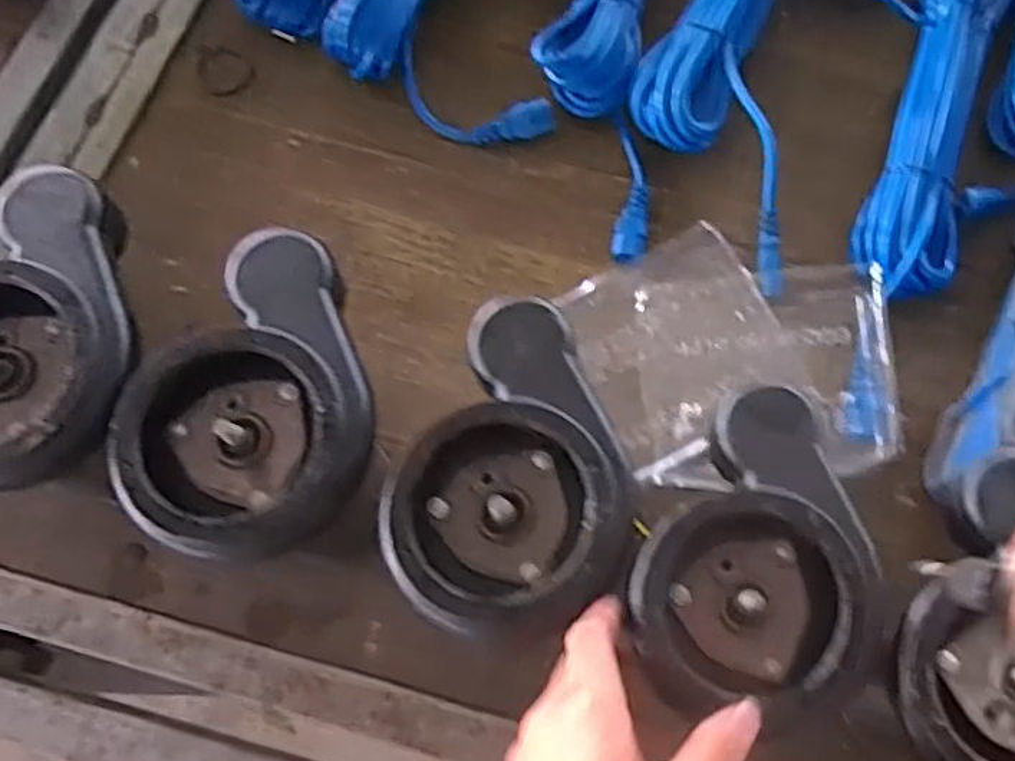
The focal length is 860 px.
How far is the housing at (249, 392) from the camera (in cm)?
43.5
